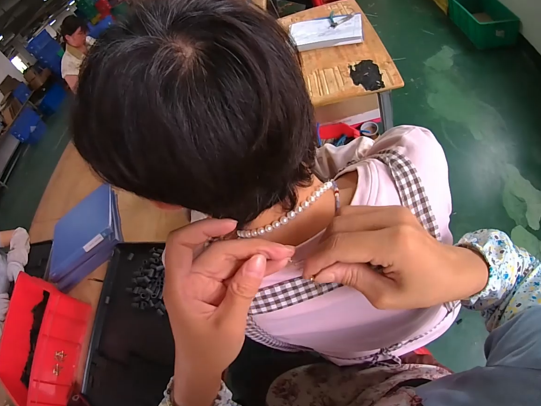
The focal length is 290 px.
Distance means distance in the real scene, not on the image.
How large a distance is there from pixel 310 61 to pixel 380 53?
0.248m

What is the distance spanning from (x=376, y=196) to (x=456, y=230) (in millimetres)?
1103

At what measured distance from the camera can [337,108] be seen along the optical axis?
3.992ft

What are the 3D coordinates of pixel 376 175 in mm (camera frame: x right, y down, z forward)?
(100, -24, 258)

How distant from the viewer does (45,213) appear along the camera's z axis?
3.338 ft

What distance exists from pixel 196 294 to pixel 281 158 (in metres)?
0.112

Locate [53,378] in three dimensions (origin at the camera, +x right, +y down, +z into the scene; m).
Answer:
(-0.539, 0.485, 0.483)

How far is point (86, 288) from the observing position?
699 millimetres

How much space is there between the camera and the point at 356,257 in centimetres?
18.1

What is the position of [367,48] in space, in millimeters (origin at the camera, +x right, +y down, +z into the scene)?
(344, -511, 839)

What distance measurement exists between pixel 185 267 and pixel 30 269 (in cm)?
110.6

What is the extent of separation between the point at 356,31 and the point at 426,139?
0.803m

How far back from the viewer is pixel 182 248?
0.624 ft

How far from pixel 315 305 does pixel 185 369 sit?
133 mm

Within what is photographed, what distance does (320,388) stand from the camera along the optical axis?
48.0cm

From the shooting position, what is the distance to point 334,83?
81.0 centimetres

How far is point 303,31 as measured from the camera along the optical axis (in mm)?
985

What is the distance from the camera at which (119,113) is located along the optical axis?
0.147 meters
